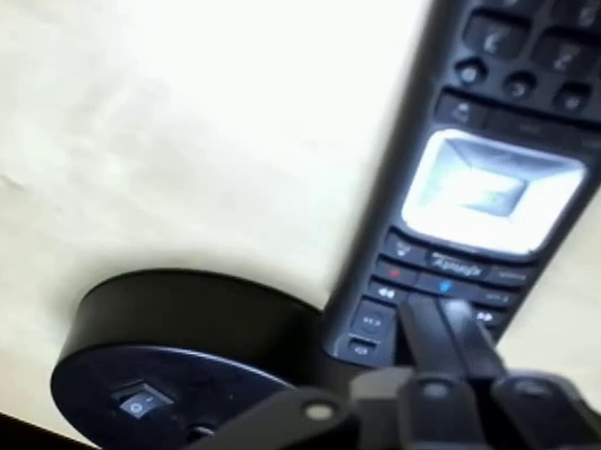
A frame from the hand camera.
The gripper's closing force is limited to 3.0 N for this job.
[request] Given the surface at [515, 277] and the rocker switch at [142, 404], return the one farther from the camera.
[reply] The rocker switch at [142, 404], by depth.
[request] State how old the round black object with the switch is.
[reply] Can't tell from the photo
[request] What's the camera depth reading for the remote at [572, 48] (cm)?
[reply] I'd say 15.0 cm.
[request] depth of the surface at [392, 129]
(in cm)
[reply] Depth: 21.0 cm.
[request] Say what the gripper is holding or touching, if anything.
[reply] The gripper's fingers are at the button end of a black remote control, seemingly touching or gripping it.
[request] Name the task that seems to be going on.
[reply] Picking up or pressing a remote control
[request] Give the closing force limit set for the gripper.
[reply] 3.0 N
